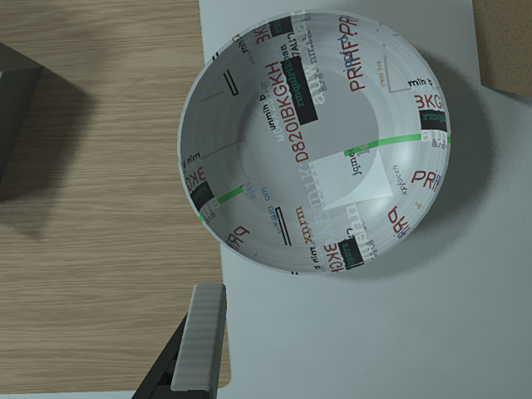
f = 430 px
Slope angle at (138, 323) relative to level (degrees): 0
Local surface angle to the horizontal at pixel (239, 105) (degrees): 29
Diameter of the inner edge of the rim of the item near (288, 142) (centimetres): 13.2
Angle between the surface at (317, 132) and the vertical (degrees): 90
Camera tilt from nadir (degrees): 21
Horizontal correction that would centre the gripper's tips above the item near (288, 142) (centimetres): 0.4
